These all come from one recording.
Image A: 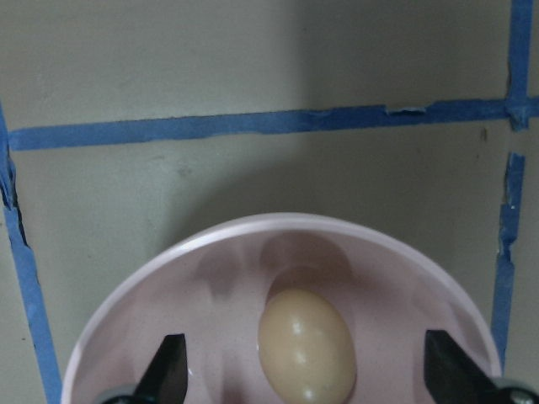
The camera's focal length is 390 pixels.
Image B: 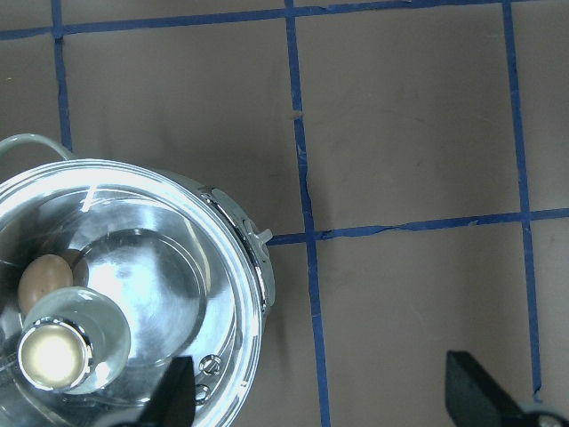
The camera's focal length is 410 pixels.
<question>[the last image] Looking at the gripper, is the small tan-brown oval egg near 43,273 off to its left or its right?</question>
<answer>left</answer>
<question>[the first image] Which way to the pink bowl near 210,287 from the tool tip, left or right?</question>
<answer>left</answer>
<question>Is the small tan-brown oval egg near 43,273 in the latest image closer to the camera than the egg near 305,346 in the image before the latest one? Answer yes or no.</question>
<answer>no</answer>
